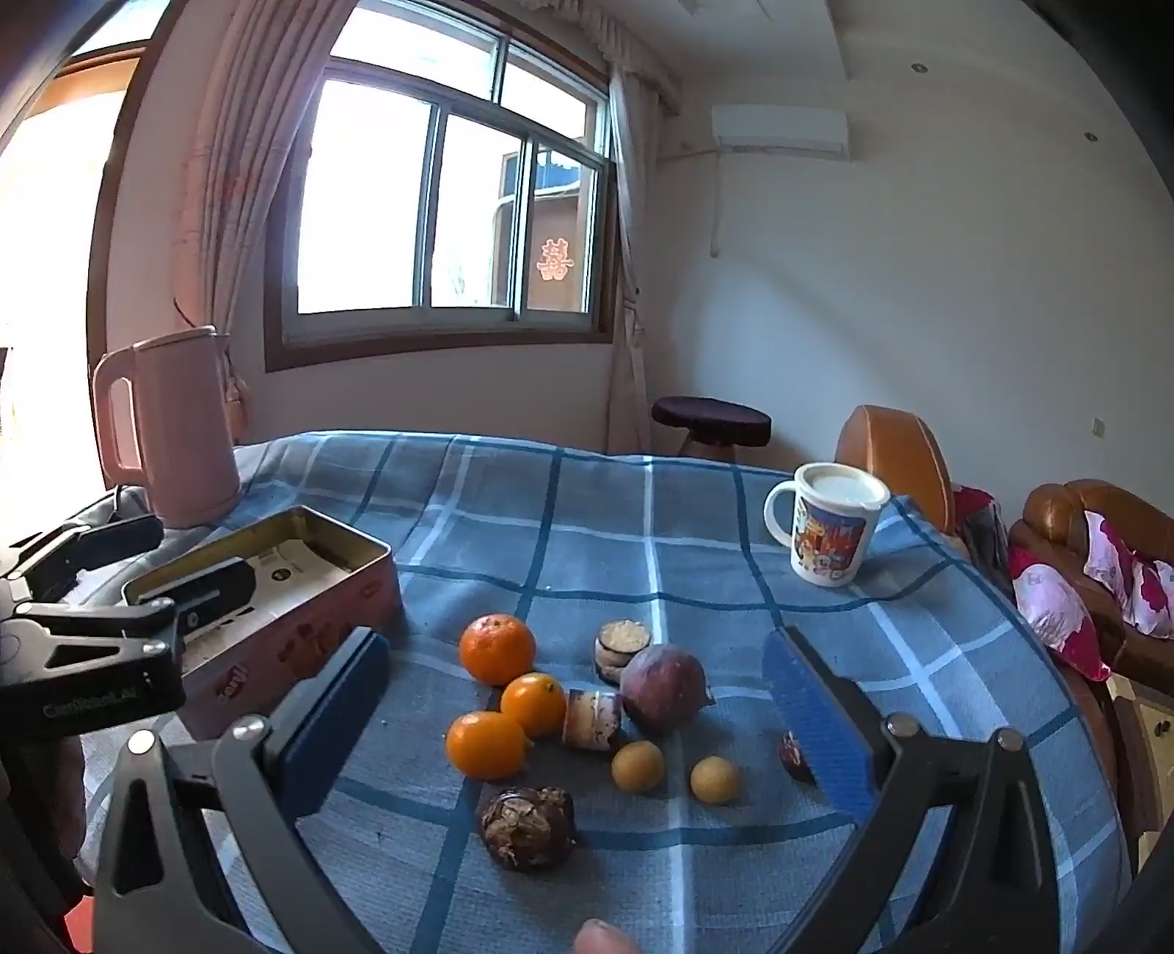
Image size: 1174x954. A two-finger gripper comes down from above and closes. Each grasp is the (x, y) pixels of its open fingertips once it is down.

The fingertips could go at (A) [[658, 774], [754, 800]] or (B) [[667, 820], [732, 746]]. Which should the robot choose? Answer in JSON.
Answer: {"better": "B", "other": "blocked"}

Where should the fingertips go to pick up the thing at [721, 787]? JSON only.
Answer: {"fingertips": [[669, 753], [755, 820]]}

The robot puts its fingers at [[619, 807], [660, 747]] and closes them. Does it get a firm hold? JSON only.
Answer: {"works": true}

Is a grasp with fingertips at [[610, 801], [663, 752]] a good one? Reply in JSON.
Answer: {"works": true}

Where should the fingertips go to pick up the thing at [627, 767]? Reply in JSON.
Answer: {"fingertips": [[600, 820], [683, 746]]}

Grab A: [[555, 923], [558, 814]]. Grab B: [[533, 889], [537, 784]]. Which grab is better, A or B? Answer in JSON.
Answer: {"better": "B", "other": "finger_hits_object"}

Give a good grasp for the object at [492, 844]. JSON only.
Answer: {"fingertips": [[456, 827], [596, 835]]}

